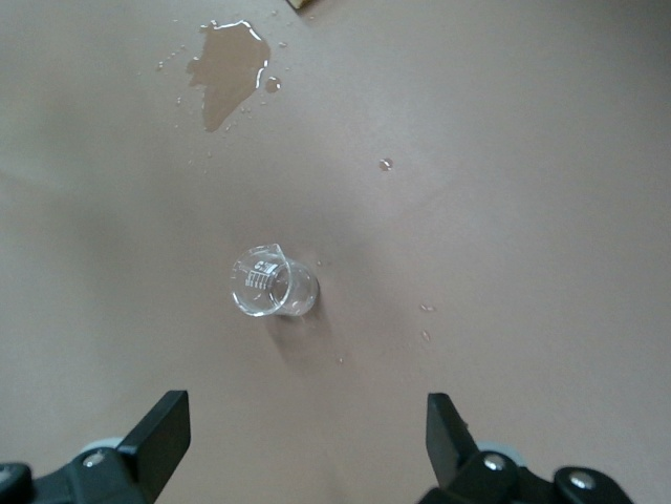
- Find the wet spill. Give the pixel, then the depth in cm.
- column 231, row 67, 41.7 centimeters
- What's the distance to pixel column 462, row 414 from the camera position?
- Roughly 27.9 centimeters from the viewpoint.
